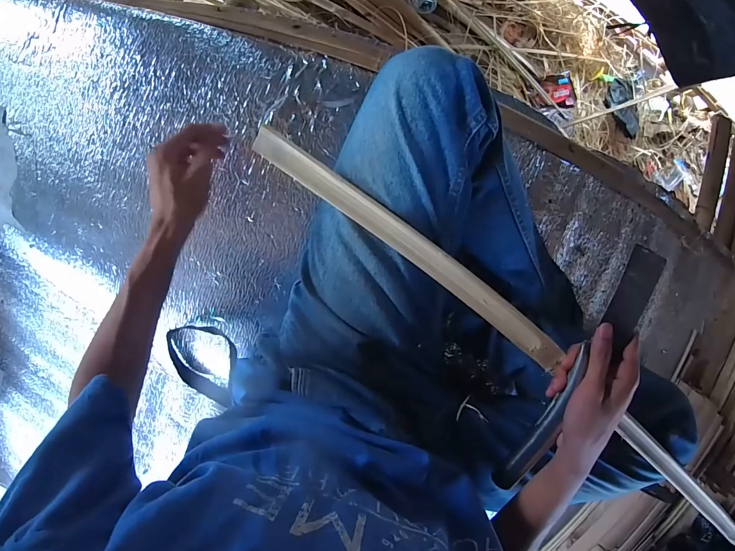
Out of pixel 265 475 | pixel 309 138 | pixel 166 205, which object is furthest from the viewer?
pixel 309 138

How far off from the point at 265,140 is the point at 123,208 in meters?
0.24

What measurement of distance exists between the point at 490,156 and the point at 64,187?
559mm

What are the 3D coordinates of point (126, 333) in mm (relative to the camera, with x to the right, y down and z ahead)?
(-221, 59, 315)

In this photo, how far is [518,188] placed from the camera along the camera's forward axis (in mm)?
394

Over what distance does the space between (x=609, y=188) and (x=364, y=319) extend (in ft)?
1.34

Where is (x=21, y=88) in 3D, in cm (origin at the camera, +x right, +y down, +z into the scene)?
(-54.9, -29.7, 39.3)

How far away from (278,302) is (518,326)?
0.29m

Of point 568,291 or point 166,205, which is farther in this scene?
point 568,291

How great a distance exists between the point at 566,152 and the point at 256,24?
0.46 metres

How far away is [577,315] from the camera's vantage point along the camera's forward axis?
0.47 m

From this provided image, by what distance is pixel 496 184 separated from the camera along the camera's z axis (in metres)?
0.38

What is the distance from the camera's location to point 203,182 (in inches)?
14.08

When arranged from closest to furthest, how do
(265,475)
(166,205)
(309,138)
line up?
(265,475) → (166,205) → (309,138)

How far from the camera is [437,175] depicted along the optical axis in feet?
1.14

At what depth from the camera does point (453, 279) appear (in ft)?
1.16

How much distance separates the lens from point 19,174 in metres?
0.42

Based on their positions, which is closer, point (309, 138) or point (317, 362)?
point (317, 362)

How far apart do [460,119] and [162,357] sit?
0.51 metres

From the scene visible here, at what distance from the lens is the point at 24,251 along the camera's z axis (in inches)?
18.36

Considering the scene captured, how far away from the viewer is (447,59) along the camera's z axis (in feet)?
1.06

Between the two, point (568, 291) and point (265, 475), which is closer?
point (265, 475)

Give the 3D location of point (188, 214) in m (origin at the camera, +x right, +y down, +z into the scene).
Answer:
(-0.174, -0.058, 0.354)
